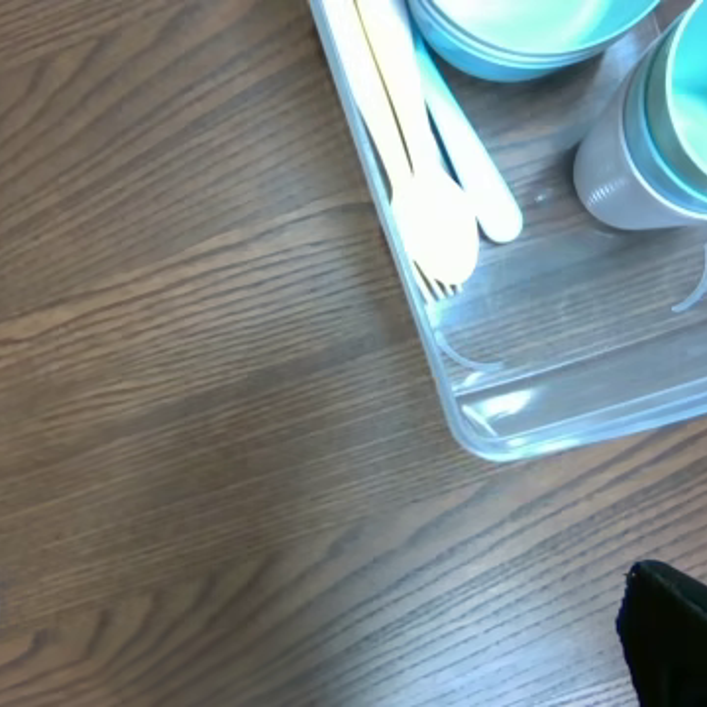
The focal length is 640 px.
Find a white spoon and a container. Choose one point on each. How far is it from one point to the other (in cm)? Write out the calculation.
White spoon: pixel (491, 197), depth ~ 31.0 cm
Container: pixel (613, 332), depth ~ 32.3 cm
Difference in the image plane ~ 9.3 cm
Depth difference = 32.3 - 31.0 = 1.3 cm
Total distance = sqrt(difference in the image plane**2 + depth difference**2) = sqrt(9.3**2 + 1.3**2) = 9.4 cm
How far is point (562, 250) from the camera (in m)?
0.32
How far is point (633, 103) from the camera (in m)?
0.22
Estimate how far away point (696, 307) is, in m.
0.32
